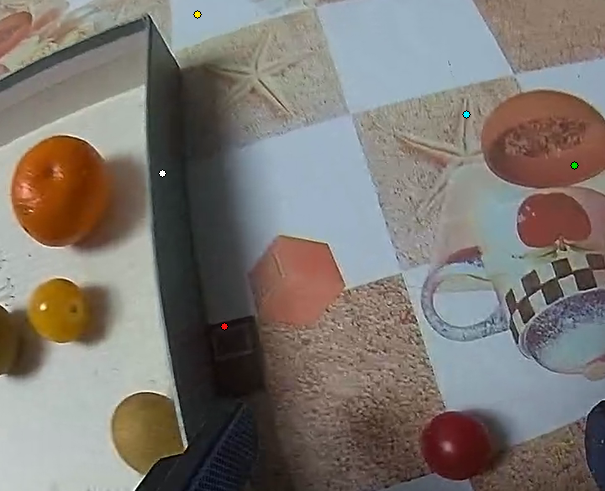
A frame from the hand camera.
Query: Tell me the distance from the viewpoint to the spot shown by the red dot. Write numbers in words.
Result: seven inches
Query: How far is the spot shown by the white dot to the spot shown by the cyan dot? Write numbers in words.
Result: four inches
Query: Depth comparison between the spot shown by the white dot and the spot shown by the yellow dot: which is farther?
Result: the spot shown by the yellow dot
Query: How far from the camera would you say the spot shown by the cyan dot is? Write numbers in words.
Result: seven inches
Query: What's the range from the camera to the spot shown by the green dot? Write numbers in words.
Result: seven inches
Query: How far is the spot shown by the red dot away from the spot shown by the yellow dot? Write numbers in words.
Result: six inches
